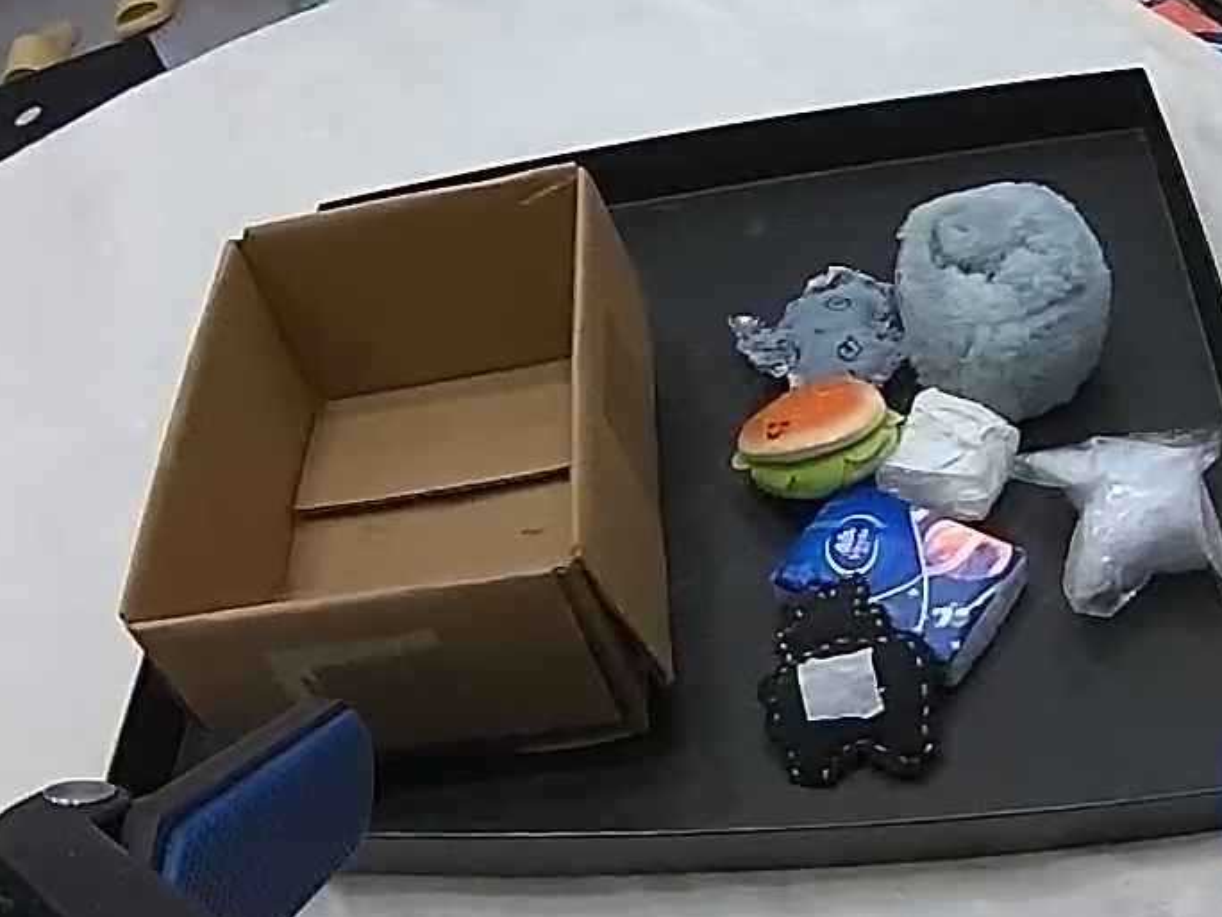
- Does nudging the fuzzy grey-blue plush at (x=1001, y=272) on its right side, as the camera sees it, move it farther or closer, relative to the burger plush at (x=811, y=442)?
- closer
- In a y-up frame laid over the photo, is the y component of the offset vector from the fuzzy grey-blue plush at (x=1001, y=272) toward the burger plush at (x=811, y=442) negative or positive?
- negative
- Filling the blank in 'the fuzzy grey-blue plush at (x=1001, y=272) is to the ___ of the burger plush at (x=811, y=442)', which word makes it false, left or right?
- left
